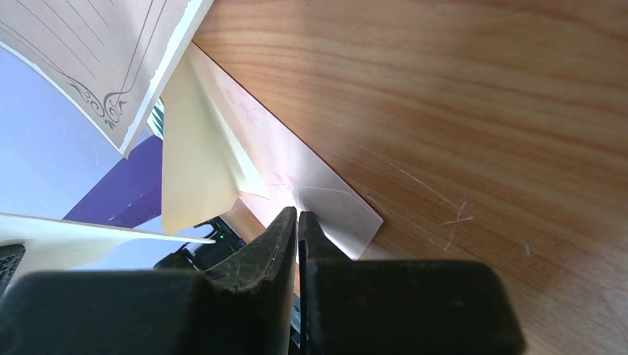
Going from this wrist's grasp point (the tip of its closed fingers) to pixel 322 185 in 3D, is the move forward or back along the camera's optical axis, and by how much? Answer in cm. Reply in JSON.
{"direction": "back", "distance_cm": 3.2}

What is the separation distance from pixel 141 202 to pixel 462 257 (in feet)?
1.560

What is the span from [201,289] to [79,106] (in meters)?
0.180

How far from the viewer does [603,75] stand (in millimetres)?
36

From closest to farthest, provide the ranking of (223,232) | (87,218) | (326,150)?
(326,150) < (87,218) < (223,232)

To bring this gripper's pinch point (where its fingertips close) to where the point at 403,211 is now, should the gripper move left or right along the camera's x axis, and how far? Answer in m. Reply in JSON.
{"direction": "right", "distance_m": 0.031}

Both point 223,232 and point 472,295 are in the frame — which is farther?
point 223,232

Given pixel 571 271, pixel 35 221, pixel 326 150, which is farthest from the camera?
pixel 35 221

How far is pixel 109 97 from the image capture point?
15.1 cm

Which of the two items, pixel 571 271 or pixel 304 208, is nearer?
pixel 571 271

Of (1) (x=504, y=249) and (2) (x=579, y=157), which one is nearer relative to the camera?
(2) (x=579, y=157)

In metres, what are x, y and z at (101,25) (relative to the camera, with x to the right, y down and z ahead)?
(-0.084, -0.060, 0.126)

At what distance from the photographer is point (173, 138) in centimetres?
16.7

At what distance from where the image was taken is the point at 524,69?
0.042m

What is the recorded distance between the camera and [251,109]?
0.125m

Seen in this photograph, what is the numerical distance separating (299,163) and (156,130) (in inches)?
15.87

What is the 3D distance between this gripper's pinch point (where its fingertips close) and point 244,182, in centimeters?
7.5

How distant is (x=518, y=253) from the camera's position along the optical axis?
0.063 meters

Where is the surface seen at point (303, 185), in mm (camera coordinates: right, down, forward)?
(-3, 4, 133)

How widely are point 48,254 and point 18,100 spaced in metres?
0.533

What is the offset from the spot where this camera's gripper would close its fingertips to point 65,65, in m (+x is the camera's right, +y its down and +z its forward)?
(-0.114, -0.072, 0.005)

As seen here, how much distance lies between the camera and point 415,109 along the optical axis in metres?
0.061

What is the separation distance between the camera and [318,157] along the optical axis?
4.17 inches

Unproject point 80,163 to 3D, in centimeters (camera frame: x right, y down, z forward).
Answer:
(-45.9, -2.5, 62.8)

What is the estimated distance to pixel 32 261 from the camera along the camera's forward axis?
16.5 cm

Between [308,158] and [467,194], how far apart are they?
0.195 feet

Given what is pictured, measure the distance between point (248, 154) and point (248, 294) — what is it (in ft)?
0.406
